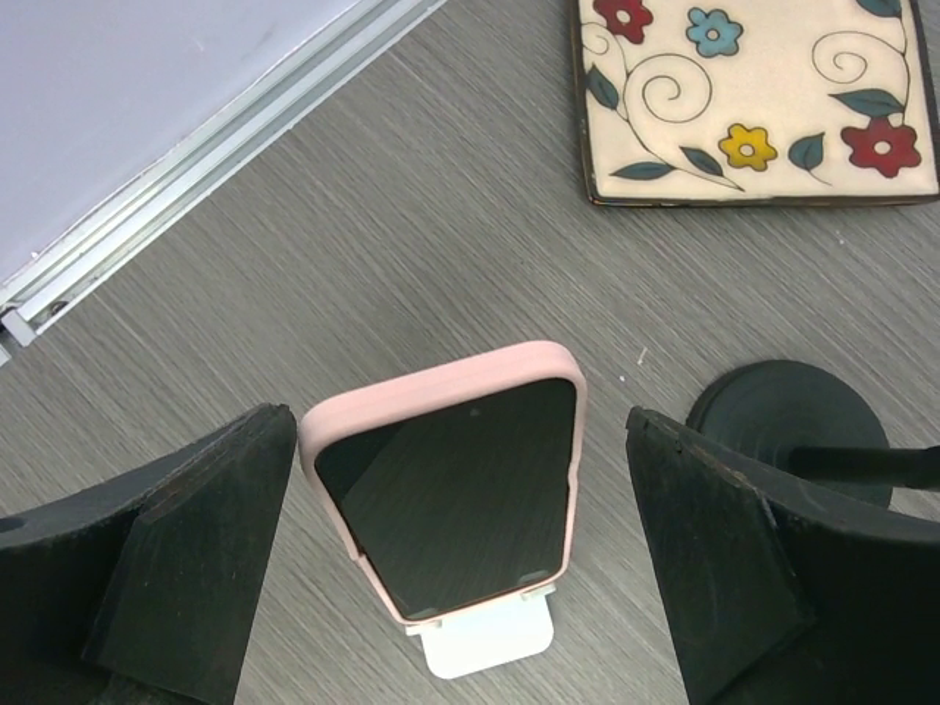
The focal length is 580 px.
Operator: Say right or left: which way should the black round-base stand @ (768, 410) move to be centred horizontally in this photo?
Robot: left
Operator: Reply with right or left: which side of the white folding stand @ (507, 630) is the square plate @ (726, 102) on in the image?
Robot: right
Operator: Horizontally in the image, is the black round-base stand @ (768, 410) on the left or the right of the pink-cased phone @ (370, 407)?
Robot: right
